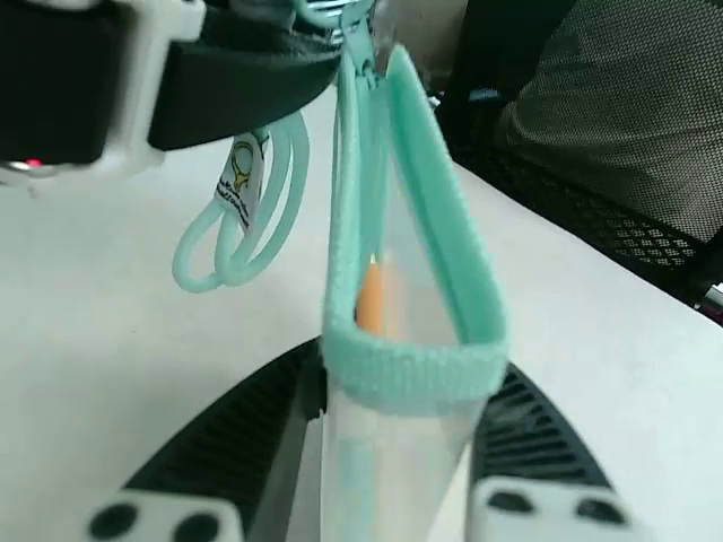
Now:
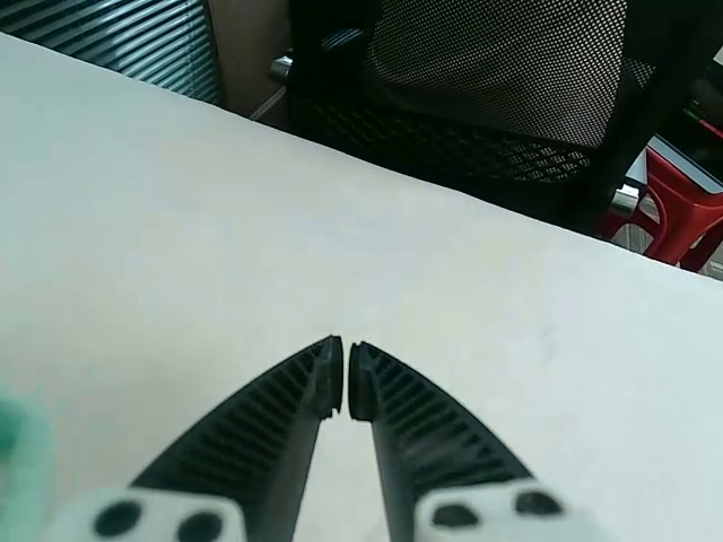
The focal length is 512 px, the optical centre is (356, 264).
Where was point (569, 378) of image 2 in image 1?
[628, 382]
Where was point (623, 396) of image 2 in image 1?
[672, 408]
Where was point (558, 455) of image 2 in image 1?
[609, 434]
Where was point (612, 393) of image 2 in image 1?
[663, 403]
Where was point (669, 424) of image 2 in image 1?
[709, 439]
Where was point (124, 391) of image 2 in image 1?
[270, 292]
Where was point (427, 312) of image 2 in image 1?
[513, 302]
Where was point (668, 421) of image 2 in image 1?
[708, 437]
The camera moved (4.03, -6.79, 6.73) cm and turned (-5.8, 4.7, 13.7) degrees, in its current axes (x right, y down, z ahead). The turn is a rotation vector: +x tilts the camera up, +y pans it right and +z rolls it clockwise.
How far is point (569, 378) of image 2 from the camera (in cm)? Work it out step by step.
Same point in image 1: (628, 382)
Lens distortion: small
With the camera's turn undone = (628, 382) rotated by (5.8, -4.7, -13.7) degrees = (587, 266)
Parallax in y = 266 − 378 = -112 px
Pixels from centre = 266 − 264 = 2 px
Depth = (focal length × move down − pixels from centre × move ahead) ÷ parallax = (512 × (-6.79) − 2 × 6.73) ÷ (-112) = (-3476.48 − 13.46) ÷ (-112) = -3489.94 ÷ (-112) = 31.2 cm
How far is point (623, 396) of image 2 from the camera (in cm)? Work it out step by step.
Same point in image 1: (672, 408)
Lens distortion: small
With the camera's turn undone = (672, 408) rotated by (5.8, -4.7, -13.7) degrees = (630, 280)
Parallax in y = 280 − 396 = -116 px
Pixels from centre = 280 − 264 = 16 px
Depth = (focal length × move down − pixels from centre × move ahead) ÷ parallax = (512 × (-6.79) − 16 × 6.73) ÷ (-116) = (-3476.48 − 107.68) ÷ (-116) = -3584.16 ÷ (-116) = 30.9 cm
